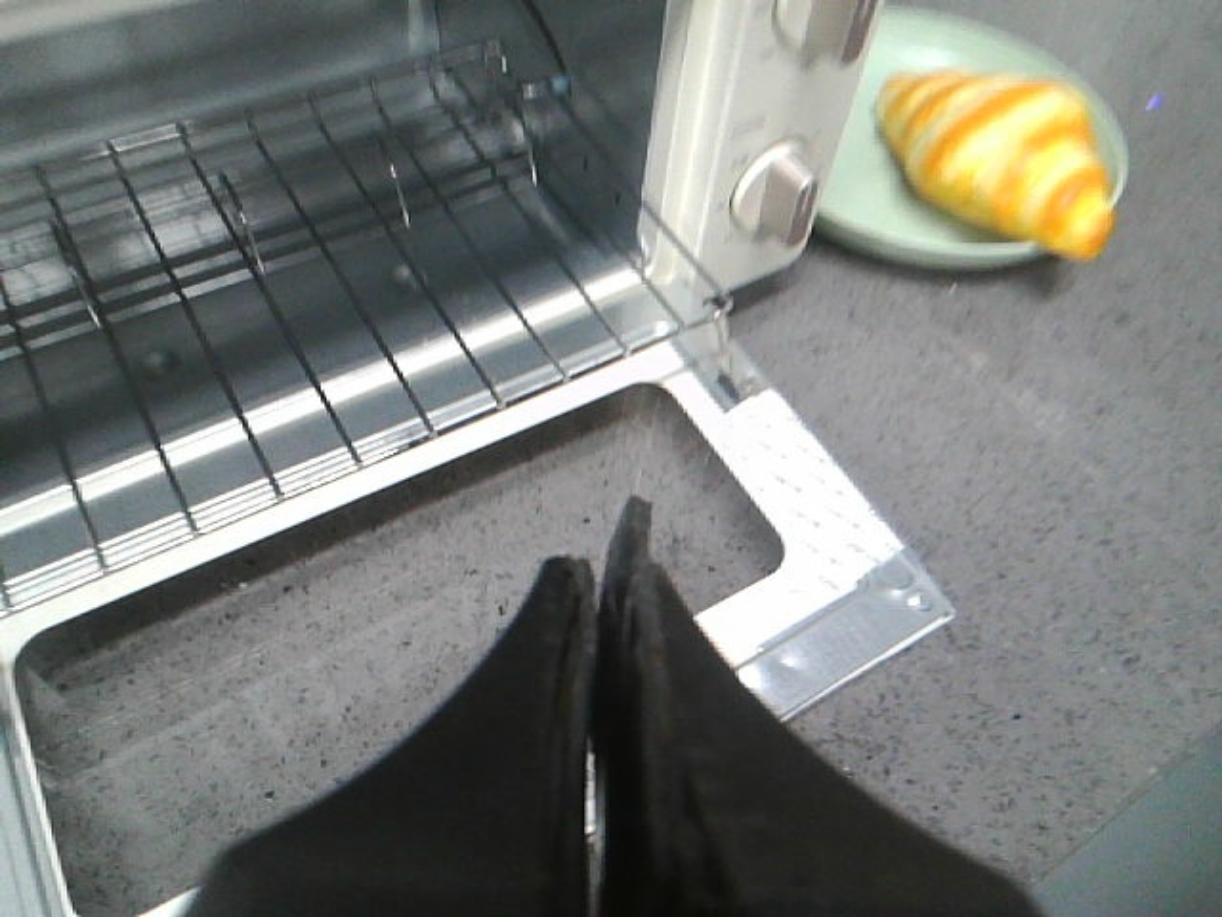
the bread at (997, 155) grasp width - 70 millimeters
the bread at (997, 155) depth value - 414 millimeters
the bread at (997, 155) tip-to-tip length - 99 millimeters
